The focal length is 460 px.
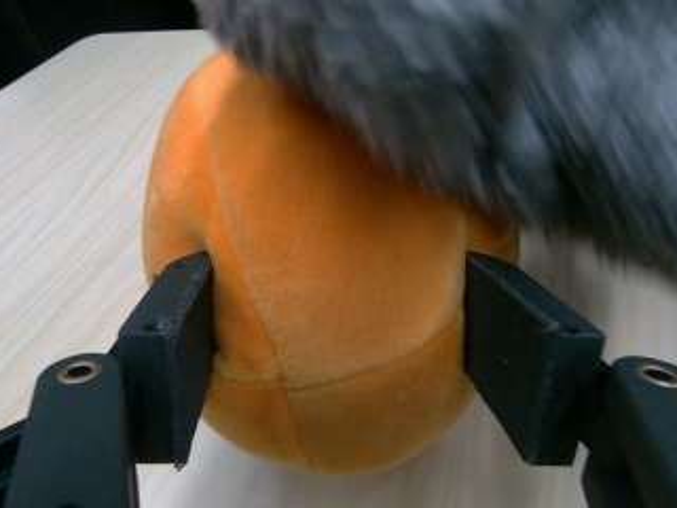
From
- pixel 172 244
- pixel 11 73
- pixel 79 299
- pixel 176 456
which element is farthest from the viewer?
pixel 11 73

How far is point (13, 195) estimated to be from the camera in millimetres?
311

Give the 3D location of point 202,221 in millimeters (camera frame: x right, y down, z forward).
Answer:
(-26, -6, 86)

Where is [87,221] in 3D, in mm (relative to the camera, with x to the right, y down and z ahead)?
(-160, -21, 279)

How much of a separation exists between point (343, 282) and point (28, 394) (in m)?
0.190

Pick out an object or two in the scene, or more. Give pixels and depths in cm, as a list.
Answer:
- orange plush ball (314,307): 8.3 cm

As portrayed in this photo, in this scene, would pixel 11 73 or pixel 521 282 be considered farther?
pixel 11 73

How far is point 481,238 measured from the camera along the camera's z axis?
100 millimetres

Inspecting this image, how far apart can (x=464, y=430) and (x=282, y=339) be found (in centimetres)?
11.3

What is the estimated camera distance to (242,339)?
84mm

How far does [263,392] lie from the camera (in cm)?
8.4

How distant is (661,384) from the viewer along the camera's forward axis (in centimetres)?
6.8

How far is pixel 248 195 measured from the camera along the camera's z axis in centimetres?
8.4

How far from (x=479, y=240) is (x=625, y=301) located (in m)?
0.134

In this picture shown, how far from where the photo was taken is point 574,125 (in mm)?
85

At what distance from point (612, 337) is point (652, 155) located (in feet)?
0.416

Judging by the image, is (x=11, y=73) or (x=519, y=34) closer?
(x=519, y=34)

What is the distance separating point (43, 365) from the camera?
20.6 cm
